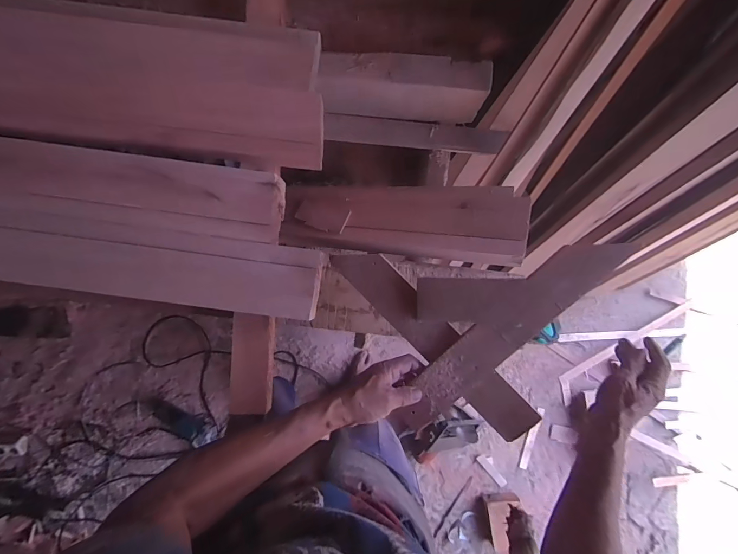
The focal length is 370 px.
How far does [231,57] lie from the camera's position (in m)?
0.578

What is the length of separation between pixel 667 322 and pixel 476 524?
1.029 meters

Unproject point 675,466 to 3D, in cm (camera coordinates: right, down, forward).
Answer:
(111.4, 69.0, 133.8)

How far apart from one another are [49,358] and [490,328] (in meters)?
1.509

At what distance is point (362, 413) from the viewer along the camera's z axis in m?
0.472

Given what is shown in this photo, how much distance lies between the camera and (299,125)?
22.85 inches

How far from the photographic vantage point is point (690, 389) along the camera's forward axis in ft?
4.518

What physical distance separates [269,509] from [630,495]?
1.528 meters

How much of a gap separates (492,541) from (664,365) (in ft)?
3.606

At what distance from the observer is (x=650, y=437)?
1.330 meters

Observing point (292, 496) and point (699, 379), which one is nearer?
point (292, 496)

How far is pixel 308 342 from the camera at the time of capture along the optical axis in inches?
52.30

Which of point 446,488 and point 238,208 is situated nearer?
point 238,208

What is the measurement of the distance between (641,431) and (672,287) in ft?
1.802

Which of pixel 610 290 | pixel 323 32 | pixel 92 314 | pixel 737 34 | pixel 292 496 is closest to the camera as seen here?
pixel 292 496

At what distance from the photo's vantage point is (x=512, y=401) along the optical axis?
19.94 inches

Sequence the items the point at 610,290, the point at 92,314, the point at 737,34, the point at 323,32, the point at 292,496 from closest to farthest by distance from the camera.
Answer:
1. the point at 292,496
2. the point at 737,34
3. the point at 323,32
4. the point at 92,314
5. the point at 610,290

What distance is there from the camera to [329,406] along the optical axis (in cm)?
46.0

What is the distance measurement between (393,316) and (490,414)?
0.624 feet

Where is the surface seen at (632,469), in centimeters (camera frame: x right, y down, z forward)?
(96.1, 70.0, 134.4)

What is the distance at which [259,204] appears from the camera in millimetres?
578

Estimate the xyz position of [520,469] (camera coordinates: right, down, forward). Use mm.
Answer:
(548, 692, 1329)

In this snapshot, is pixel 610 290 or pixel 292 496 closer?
pixel 292 496
